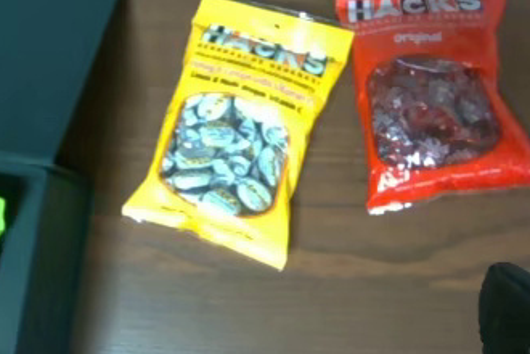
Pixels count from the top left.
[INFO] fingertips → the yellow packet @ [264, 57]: 0.279 m.
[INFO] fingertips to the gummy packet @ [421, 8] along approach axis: 0.284 m.
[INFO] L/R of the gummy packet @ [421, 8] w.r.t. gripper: Right.
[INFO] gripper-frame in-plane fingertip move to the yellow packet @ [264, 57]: Right by 0.030 m, down by 0.041 m.
